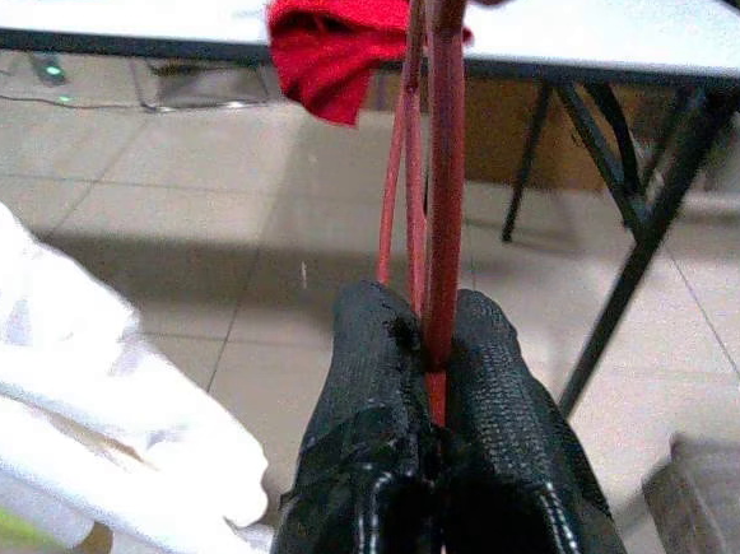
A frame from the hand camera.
Q: Is point (7, 480) in excess of 200 mm from the lens?
A: Yes
Q: Is point (698, 71) in excess of 200 mm from the lens?
A: Yes
Q: Is point (88, 338) in excess of 200 mm from the lens?
A: Yes
Q: Is point (540, 413) in excess of 30 mm from the lens?
A: Yes
Q: Is point (732, 465) in excess of 1000 mm from the lens?
A: No
